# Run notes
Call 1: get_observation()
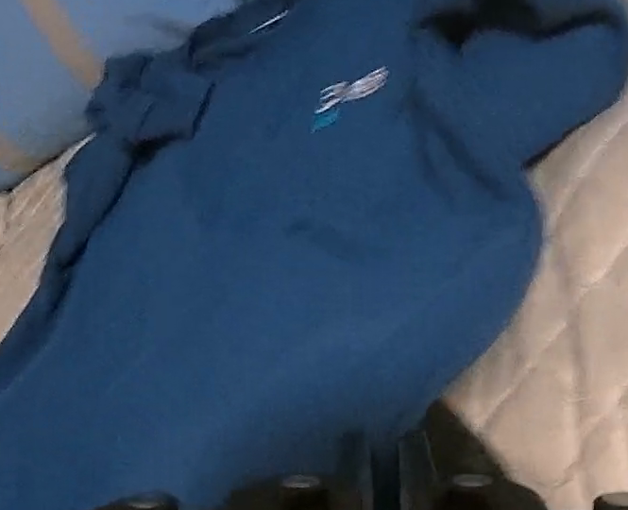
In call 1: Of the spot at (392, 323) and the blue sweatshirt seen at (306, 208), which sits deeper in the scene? The blue sweatshirt seen at (306, 208), it's more distant.
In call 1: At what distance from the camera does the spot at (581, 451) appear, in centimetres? Its depth is about 28.5 centimeters.
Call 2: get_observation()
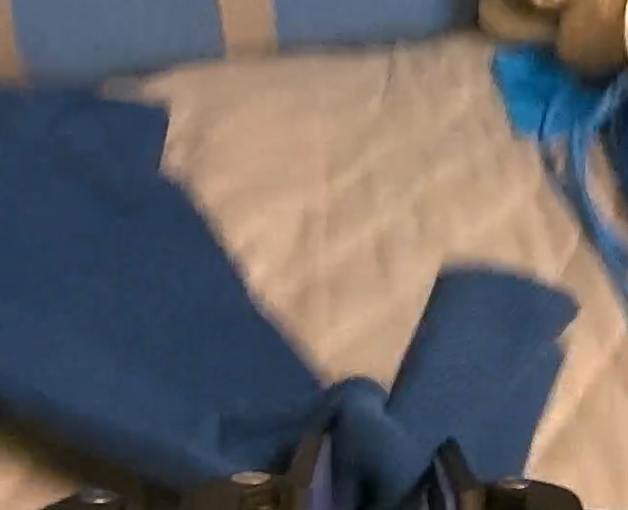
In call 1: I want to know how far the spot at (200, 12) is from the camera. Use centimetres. It's roughly 71.8 centimeters from the lens.
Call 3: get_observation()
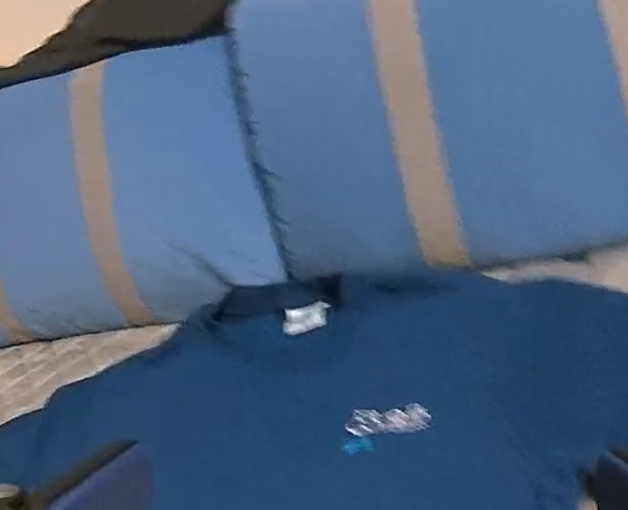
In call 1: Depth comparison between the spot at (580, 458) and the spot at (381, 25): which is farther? That's the spot at (381, 25).
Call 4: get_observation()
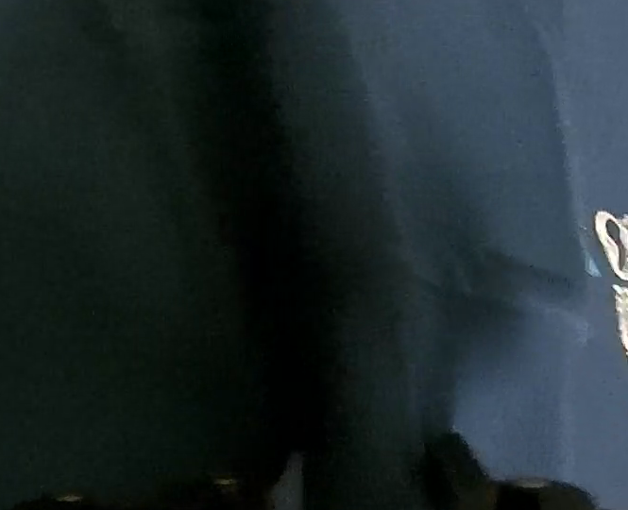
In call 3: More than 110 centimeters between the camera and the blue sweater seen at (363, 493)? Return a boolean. False
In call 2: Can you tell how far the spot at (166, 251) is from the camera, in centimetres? Close to 32.0 centimeters.
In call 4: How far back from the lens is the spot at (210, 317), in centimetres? Roughly 13.2 centimeters from the viewpoint.
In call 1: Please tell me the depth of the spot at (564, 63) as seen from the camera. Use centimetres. It's roughly 34.2 centimeters from the lens.
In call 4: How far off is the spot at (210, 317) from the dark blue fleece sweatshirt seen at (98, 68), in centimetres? I'd say 5.2 centimeters.
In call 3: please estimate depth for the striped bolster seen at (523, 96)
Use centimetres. Looks like 59.5 centimeters.
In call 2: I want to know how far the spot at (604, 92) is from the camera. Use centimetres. It's roughly 42.3 centimeters from the lens.
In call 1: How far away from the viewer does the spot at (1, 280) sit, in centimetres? 84.5 centimeters from the camera.
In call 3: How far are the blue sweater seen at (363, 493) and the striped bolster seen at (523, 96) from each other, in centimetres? Looks like 36.4 centimeters.
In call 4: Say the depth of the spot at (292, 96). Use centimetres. Around 13.4 centimeters.
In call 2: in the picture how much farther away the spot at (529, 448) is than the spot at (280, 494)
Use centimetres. The spot at (529, 448) sits 13.6 centimeters further back.
